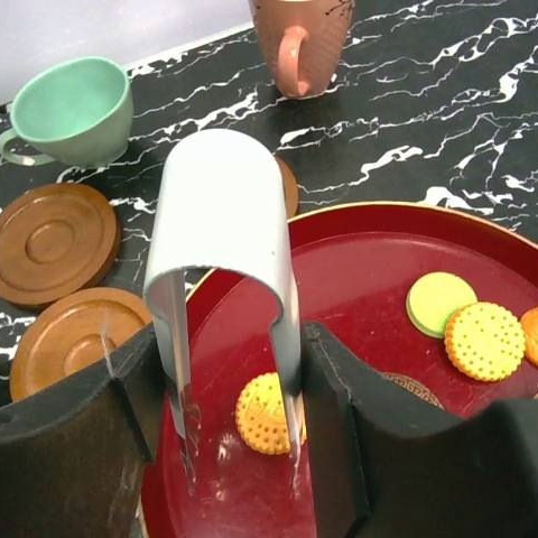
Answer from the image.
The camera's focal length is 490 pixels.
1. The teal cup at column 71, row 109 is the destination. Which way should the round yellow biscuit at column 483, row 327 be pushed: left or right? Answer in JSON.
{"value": "left"}
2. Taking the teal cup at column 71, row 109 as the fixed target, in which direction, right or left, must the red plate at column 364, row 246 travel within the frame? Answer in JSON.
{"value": "left"}
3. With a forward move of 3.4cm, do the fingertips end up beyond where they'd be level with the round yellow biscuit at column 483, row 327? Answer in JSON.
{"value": false}
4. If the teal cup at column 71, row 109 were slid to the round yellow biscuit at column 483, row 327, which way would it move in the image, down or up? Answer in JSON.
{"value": "down"}
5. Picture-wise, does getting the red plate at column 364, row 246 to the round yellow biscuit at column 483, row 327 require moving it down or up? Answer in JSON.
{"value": "down"}
